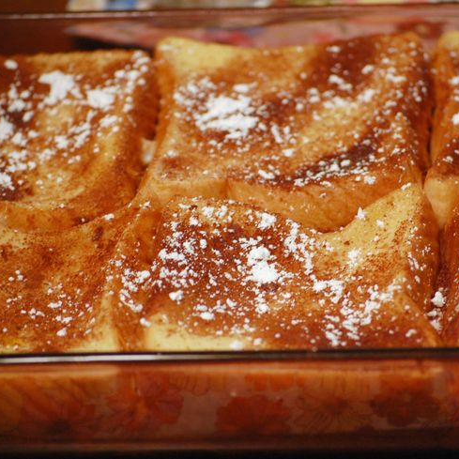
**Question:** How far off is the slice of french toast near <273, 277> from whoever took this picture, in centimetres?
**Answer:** It's about 35.3 cm away.

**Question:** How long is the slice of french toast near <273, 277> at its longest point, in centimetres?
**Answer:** About 11.0 cm.

